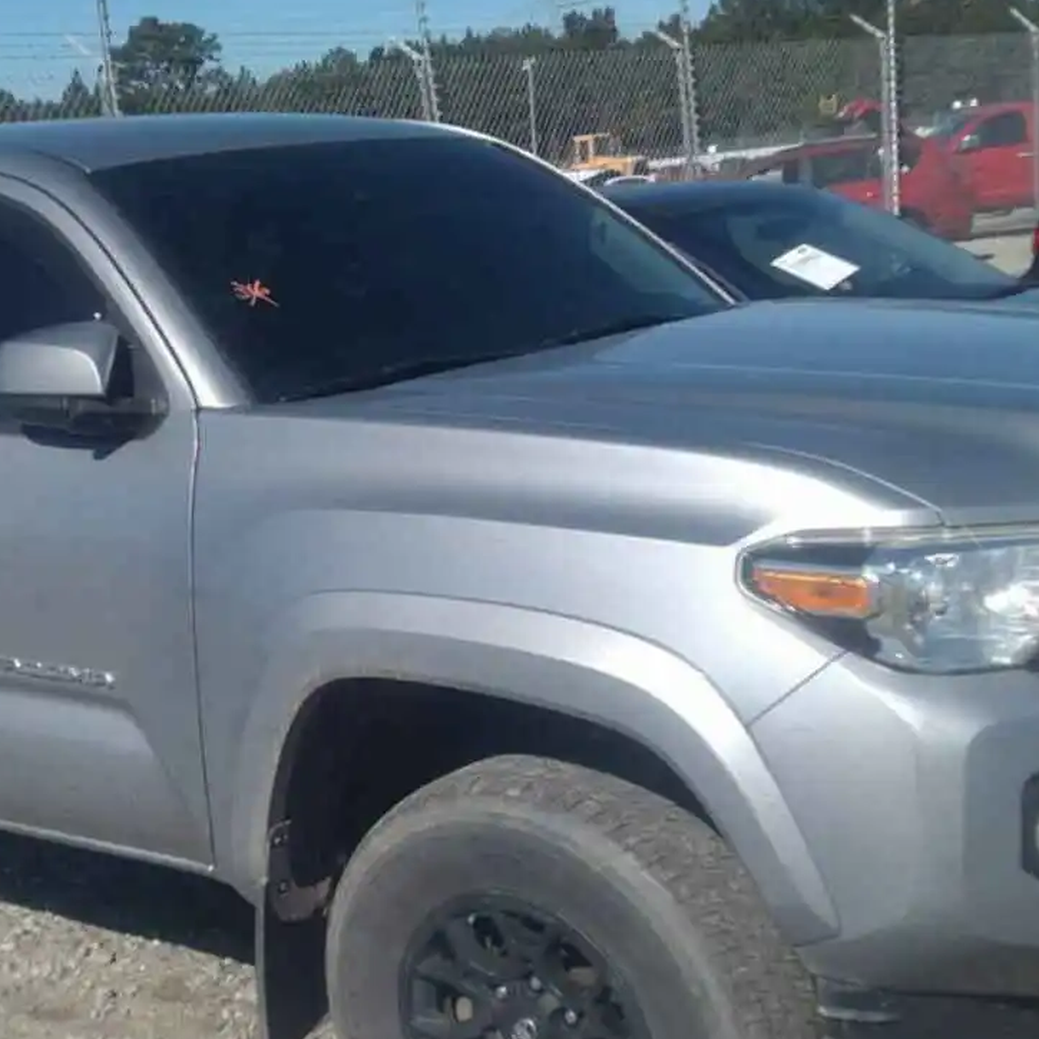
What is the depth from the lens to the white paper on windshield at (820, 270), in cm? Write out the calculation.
Opposite edges: (770, 263), (858, 272)
Real size parallel to the image plane ≈ 33.8 cm
Size in pixels = √((858 − 770)² + (272 − 263)²) = 88 px
Focal length ≈ 2000 px
Depth = focal length × real size ÷ size in pixels = 2000 × 33.8 ÷ 88 = 768.2 cm
